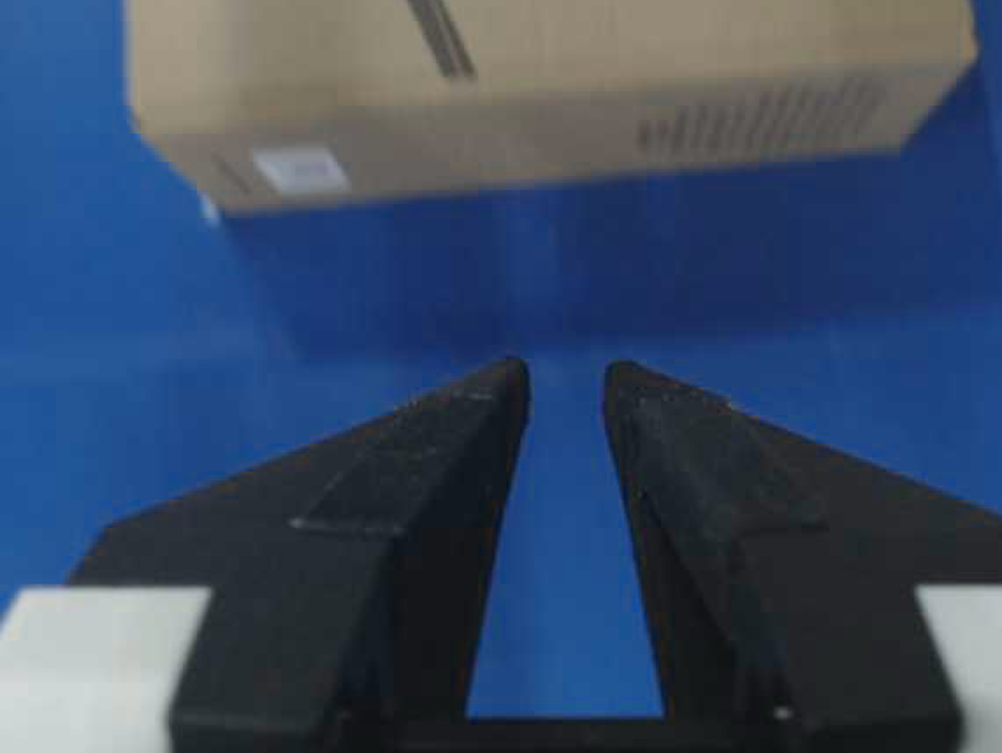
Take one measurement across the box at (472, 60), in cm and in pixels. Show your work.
Real size ≈ 21.0 cm
Endpoints: (129, 60), (974, 60)
Size in pixels = 974 - 129 = 845 px
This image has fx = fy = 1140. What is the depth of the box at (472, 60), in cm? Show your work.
Depth = focal length * real size / size in pixels = 1140 * 21.0 / 845 = 28.3 cm
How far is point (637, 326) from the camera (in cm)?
33.8
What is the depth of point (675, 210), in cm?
34.4
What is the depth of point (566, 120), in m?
0.30
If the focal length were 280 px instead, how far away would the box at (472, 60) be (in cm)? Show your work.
Depth = focal length * real size / size in pixels = 280 * 21.0 / 845 = 7.0 cm
